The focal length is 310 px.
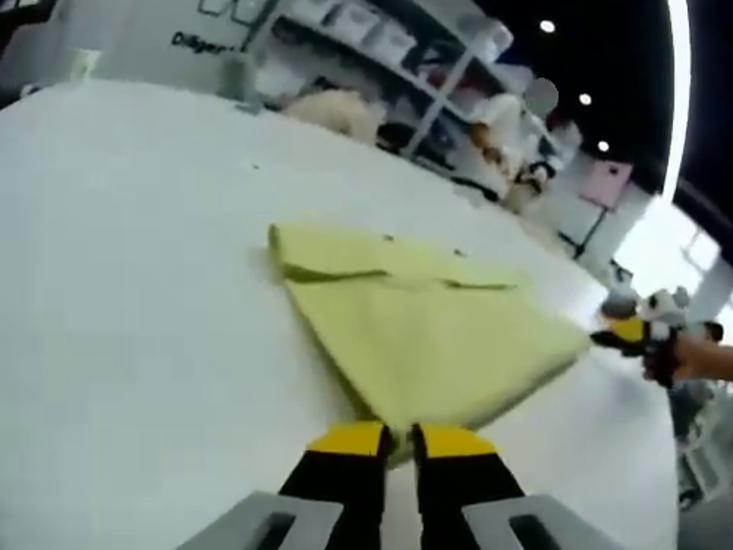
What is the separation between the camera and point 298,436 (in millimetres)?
117

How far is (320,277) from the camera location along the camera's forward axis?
20.4 cm

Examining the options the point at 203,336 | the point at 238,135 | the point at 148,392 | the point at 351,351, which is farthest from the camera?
the point at 238,135

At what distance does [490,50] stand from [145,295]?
10.567 feet

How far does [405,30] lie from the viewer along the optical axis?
2302 mm

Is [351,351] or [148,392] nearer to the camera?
[148,392]

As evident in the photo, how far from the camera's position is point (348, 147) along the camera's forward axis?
2.697ft

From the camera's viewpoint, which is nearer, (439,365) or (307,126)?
(439,365)

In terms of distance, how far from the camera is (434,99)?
2.293 m

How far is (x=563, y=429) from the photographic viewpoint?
0.645 feet

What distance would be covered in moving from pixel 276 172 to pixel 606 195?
2.167 m

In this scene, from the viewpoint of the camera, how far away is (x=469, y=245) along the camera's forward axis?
0.522 meters

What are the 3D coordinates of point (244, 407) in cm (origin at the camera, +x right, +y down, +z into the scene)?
(-5.3, 5.5, 11.7)

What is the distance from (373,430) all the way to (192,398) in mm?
75

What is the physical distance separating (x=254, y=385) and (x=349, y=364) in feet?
0.160

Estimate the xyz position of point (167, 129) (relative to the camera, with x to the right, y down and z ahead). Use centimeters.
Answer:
(-28.6, -20.4, 33.8)

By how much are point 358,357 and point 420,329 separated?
0.188ft

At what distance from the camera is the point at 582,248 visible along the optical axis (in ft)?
6.228

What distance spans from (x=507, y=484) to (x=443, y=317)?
168 millimetres

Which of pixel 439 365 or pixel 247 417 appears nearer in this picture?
pixel 247 417

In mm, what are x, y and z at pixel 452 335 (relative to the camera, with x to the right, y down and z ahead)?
(59, 42, 207)

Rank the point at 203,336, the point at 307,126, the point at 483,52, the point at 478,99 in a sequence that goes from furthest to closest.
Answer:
the point at 478,99 > the point at 483,52 > the point at 307,126 > the point at 203,336

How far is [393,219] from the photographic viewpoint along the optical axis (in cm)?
43.6
